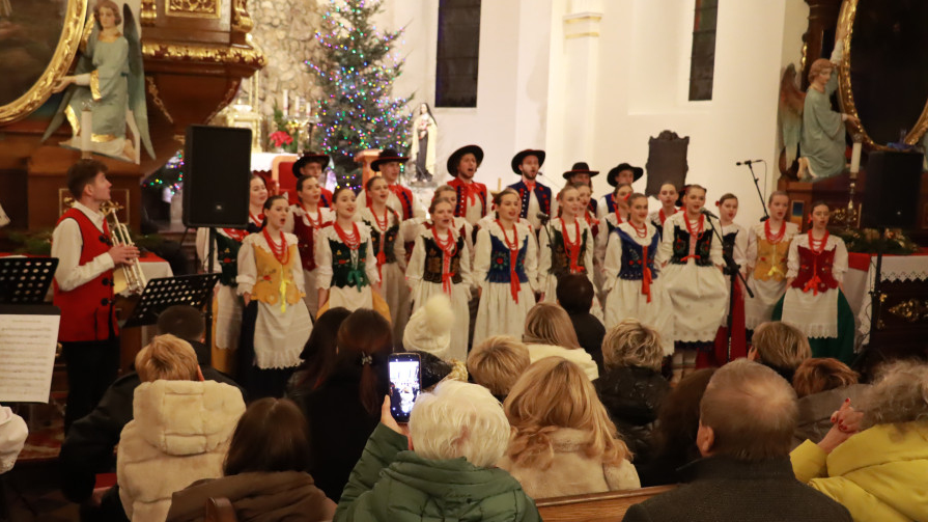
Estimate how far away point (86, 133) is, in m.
8.79
